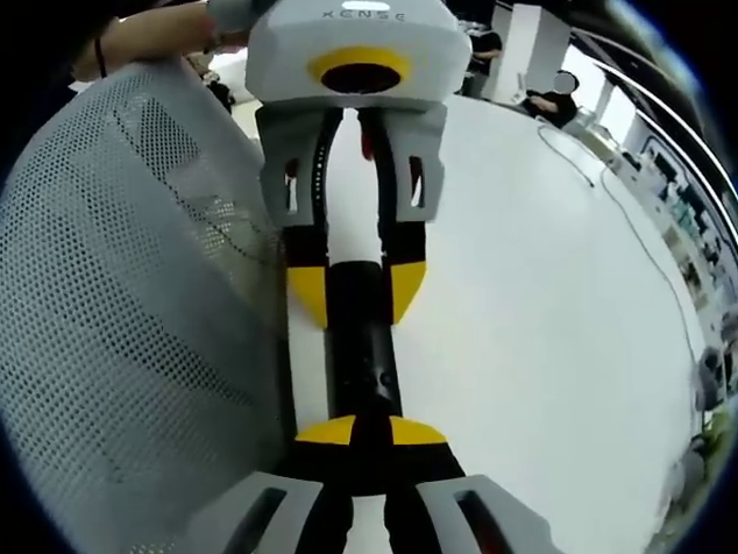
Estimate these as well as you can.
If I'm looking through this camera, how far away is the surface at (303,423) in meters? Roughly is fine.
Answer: 0.13
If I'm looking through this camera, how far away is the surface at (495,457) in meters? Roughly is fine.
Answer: 0.11
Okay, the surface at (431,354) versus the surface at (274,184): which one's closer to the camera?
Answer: surface at (274,184)
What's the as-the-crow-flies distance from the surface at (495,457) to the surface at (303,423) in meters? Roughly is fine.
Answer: 0.13
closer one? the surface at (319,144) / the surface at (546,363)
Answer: surface at (319,144)
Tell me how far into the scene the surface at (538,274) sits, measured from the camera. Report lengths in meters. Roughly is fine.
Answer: 0.20
